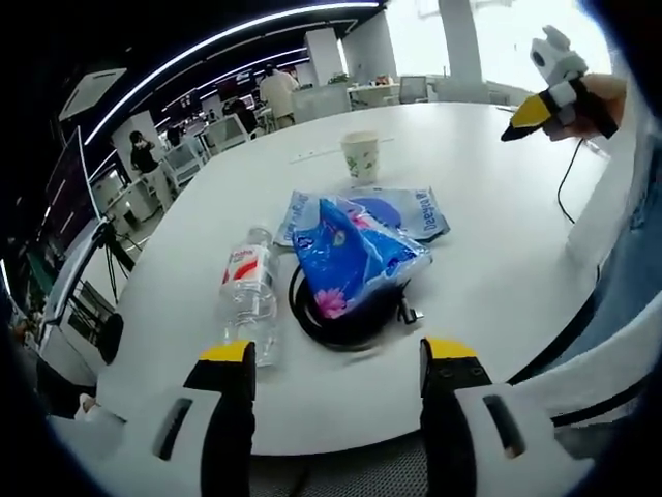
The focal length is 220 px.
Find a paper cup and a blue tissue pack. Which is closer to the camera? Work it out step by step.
Paper cup: at (359, 145), depth ≈ 32.0 cm
Blue tissue pack: at (353, 256), depth ≈ 19.9 cm
Comparison: 19.9 < 32.0
Closer to the camera: blue tissue pack
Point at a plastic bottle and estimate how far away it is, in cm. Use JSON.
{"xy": [249, 315], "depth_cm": 18.0}
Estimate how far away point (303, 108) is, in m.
1.453
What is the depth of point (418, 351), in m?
0.160
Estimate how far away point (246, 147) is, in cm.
86.7
